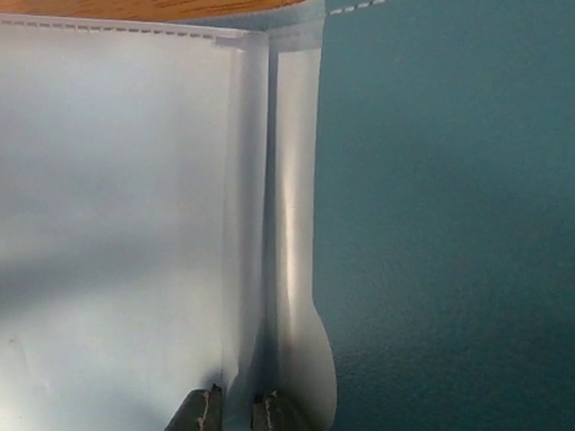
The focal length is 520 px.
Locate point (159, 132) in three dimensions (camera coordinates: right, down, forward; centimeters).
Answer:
(-2.1, -1.4, 8.4)

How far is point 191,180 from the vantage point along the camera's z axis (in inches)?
3.36

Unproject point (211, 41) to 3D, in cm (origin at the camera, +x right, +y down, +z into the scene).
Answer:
(-1.2, -2.7, 8.2)

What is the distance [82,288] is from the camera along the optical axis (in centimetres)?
8.8

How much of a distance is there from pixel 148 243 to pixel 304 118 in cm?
3.4

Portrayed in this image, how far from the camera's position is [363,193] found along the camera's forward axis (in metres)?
0.076

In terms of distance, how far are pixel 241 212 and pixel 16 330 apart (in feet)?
0.155

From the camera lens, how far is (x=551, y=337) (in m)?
0.063

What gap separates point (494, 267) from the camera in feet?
0.218

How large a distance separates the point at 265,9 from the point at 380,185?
35 mm

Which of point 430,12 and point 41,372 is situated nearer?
point 430,12

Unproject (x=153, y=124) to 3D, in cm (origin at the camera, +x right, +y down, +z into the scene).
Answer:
(-2.2, -1.5, 8.4)

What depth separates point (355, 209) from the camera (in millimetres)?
77

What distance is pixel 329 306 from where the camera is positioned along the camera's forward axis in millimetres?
82

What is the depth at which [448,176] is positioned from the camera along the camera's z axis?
0.068m

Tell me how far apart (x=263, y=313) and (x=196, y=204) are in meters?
0.022

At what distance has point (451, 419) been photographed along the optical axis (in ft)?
0.236

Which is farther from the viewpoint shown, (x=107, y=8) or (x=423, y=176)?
(x=107, y=8)

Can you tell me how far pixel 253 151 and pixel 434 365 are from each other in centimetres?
4.2

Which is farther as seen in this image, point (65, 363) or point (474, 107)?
point (65, 363)
